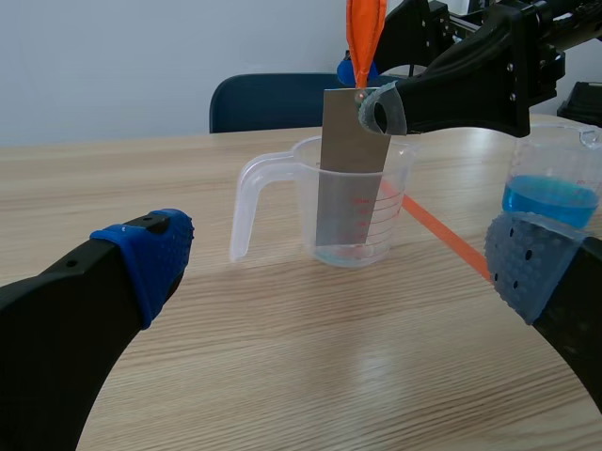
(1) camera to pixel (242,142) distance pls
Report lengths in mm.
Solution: 580
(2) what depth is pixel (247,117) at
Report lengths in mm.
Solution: 699
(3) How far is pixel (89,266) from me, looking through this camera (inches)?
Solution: 3
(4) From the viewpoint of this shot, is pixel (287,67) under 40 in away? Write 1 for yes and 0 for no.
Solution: 0
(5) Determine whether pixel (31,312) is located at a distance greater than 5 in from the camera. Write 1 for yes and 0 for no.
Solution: 0
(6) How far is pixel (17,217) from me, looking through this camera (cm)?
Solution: 35
